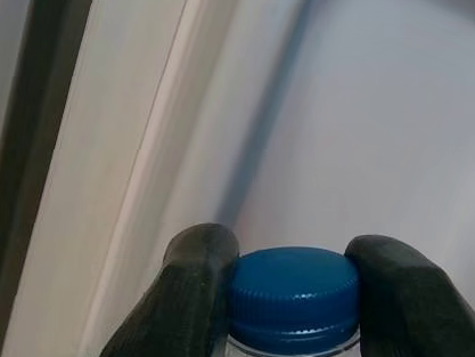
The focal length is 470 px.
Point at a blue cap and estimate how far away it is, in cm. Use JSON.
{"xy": [294, 295], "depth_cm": 8.2}
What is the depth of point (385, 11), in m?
0.147
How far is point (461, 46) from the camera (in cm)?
15.6
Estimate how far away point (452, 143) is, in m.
0.171
